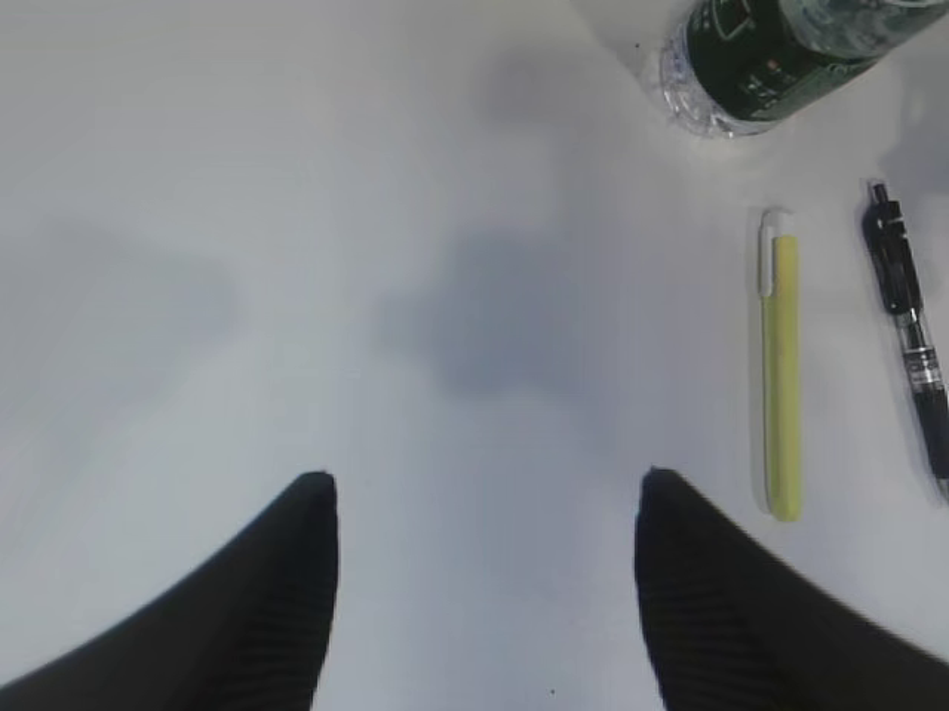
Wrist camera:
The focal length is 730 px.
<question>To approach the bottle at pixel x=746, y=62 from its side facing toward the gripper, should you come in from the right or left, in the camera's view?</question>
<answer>left</answer>
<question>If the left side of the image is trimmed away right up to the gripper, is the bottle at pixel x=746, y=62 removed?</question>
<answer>no</answer>
